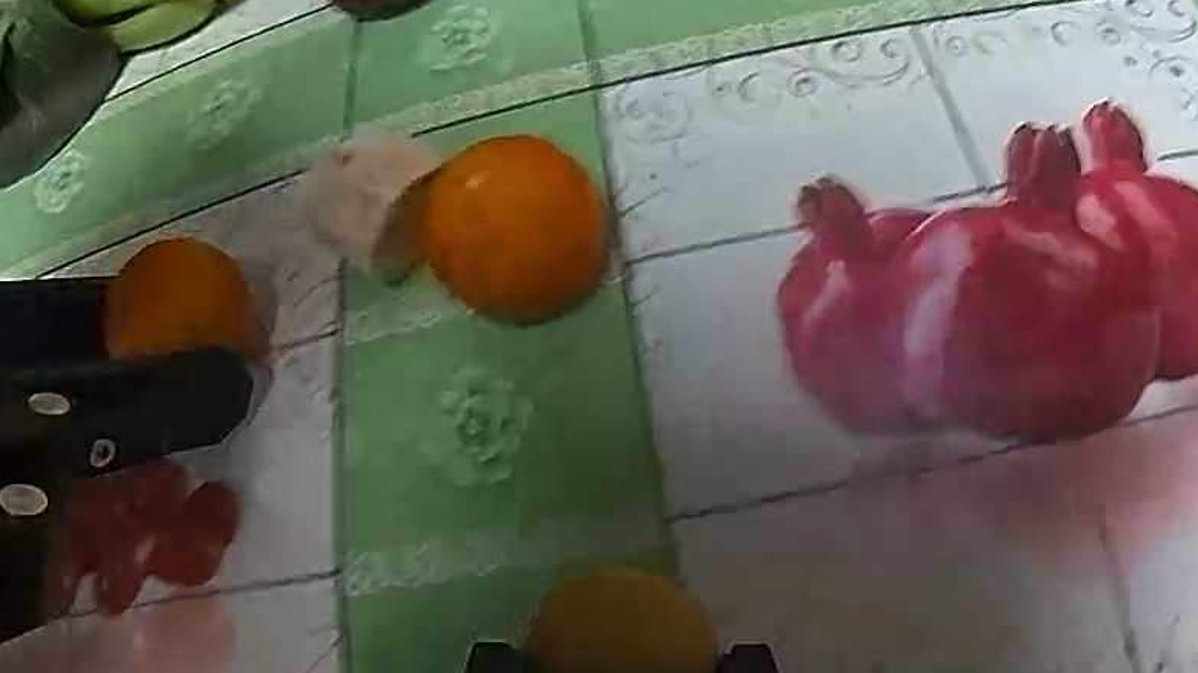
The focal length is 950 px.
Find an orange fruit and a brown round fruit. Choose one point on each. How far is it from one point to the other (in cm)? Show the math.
Orange fruit: at (508, 214), depth ≈ 15.1 cm
Brown round fruit: at (618, 644), depth ≈ 11.5 cm
Gap in the image plane ≈ 6.4 cm
Depth gap = 15.1 − 11.5 = 3.6 cm
Total distance = √(gap in the image plane² + depth gap²) = √(6.4² + 3.6²) = 7.3 cm
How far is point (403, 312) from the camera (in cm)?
18.0
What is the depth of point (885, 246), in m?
0.16
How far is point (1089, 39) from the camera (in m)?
0.17
